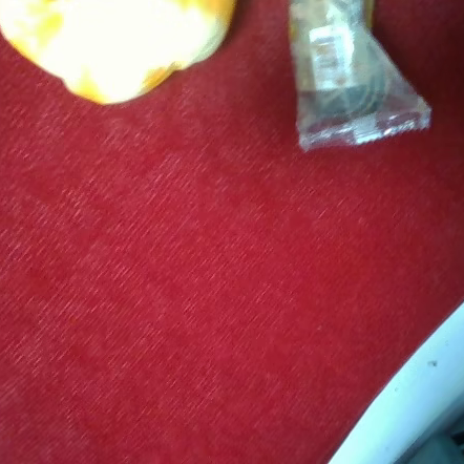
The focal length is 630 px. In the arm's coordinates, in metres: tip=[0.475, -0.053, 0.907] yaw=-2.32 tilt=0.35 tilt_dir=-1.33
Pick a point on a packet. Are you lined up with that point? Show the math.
Packet: at (356, 101)
Going straight down, the gripper lands at: (152, 240)
Gap right in the picture ~ 0.083 m
Gap up in the picture ~ 0.061 m
Picture right, in the arm's axes = (cos(yaw), sin(yaw)) = (cos(-2.32), sin(-2.32)) = (-0.681, -0.732)
Picture up, in the arm's axes = (-sin(yaw), cos(yaw)) = (0.732, -0.681)
Move = gap right * picture right + gap up * picture up = 0.083 * (-0.681, -0.732) + 0.061 * (0.732, -0.681) = (-0.012, -0.102) m
Target = tip + move = (0.475, -0.053) + (-0.012, -0.102) = (0.463, -0.155) m
Length of the move = sqrt((-0.012)**2 + (-0.102)**2) = 0.103 m
Lined up (within 0.02 m)? 0.103 >= 0.02, so no
